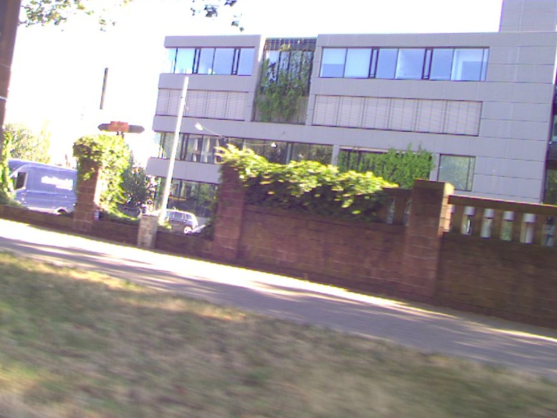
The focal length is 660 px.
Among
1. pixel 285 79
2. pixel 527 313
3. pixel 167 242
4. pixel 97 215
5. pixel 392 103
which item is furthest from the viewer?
pixel 285 79

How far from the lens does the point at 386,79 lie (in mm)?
56916

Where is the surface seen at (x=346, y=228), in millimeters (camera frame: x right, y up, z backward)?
(1517, -433, -15321)

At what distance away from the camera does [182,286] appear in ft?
36.7

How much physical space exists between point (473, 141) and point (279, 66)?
16.5 metres

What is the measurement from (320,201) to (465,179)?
114 ft

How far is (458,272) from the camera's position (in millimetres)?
14335

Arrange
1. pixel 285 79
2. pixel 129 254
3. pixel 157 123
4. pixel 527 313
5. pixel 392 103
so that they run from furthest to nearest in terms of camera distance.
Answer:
pixel 157 123
pixel 285 79
pixel 392 103
pixel 129 254
pixel 527 313

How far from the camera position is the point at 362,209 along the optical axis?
49.4 feet

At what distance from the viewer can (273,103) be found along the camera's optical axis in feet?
178

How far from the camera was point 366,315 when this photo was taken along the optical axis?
1113 centimetres

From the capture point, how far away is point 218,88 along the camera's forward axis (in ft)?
185

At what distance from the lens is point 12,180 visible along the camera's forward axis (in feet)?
68.1

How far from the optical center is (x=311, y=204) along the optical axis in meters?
15.7

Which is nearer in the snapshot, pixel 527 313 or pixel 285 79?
pixel 527 313

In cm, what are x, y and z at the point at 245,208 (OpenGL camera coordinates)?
(-85, 1, -1637)

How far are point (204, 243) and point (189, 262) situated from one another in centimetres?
118

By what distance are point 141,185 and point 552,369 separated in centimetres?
6677

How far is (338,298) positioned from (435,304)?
2462mm

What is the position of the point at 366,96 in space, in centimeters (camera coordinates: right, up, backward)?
(662, 826, -5111)

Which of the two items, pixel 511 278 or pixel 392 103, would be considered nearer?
pixel 511 278

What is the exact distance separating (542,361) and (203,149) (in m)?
49.1

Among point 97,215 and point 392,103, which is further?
point 392,103
